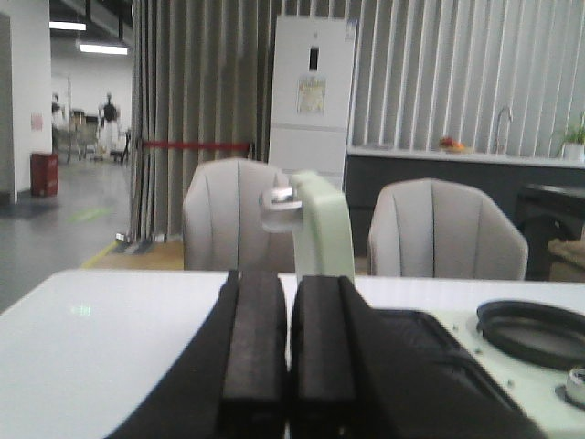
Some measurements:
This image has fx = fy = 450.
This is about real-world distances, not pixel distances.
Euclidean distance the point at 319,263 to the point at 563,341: 40.8 centimeters.
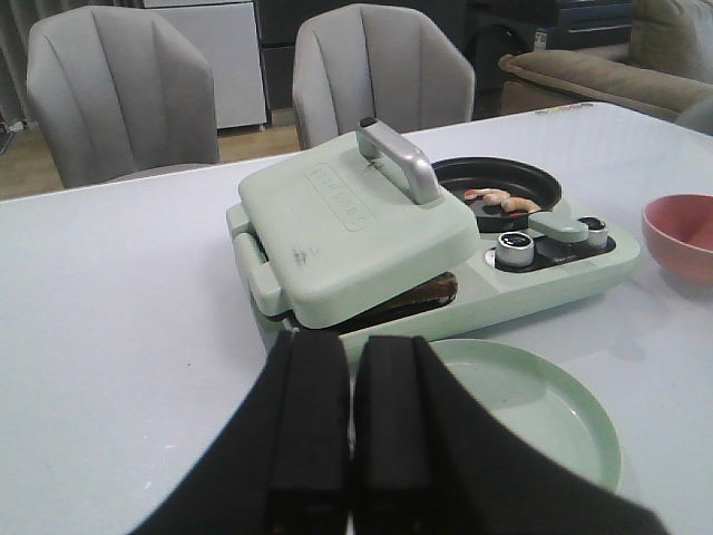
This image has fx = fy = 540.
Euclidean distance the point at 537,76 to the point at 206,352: 161.6 centimeters.
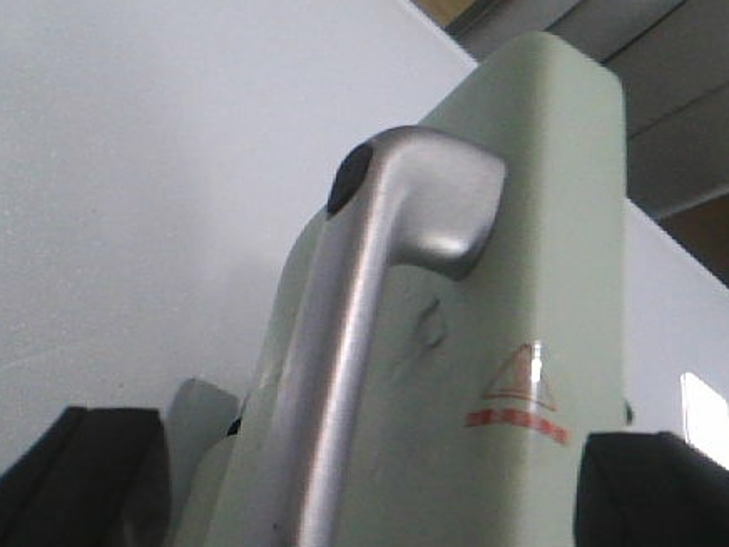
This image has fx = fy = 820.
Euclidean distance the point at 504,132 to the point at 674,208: 107.0 centimeters.
